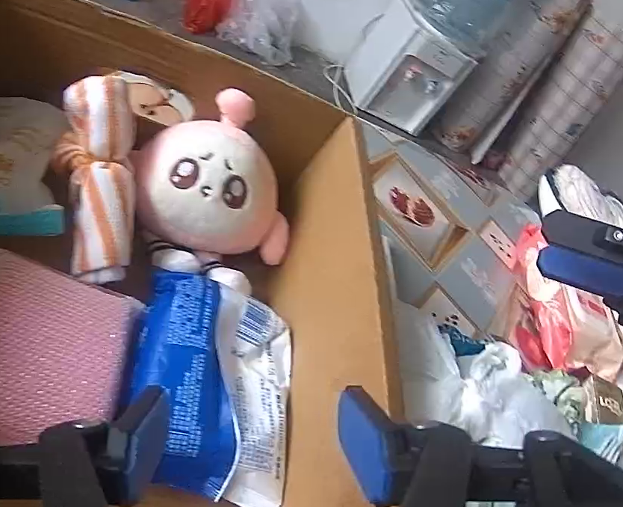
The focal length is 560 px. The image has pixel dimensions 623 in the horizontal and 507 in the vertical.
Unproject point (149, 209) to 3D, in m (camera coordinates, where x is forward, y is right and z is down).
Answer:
(0.342, -0.101, -0.028)

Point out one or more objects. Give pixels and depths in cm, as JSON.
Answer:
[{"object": "blue packet", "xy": [205, 372], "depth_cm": 27.5}, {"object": "striped rolled towel", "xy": [101, 176], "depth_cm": 31.0}, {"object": "pink plush doll", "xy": [209, 188], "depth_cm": 34.4}]

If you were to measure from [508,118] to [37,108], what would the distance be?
1.878m

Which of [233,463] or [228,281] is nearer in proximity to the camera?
[233,463]

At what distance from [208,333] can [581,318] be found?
440mm

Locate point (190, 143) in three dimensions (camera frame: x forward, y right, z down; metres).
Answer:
(0.344, -0.075, -0.069)

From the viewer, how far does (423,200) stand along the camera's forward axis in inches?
24.67

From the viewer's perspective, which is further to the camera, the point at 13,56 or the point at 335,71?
the point at 335,71

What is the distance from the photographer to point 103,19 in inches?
13.20

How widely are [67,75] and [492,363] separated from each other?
1.139 feet

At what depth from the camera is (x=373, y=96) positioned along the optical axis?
1.777 meters

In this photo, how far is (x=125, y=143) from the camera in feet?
1.091

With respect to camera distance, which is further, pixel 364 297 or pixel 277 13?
pixel 277 13

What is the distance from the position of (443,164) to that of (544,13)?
1331 millimetres

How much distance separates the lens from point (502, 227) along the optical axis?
0.700 m

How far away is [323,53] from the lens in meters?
1.916

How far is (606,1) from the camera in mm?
1713

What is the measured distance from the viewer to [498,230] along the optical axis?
0.686 meters
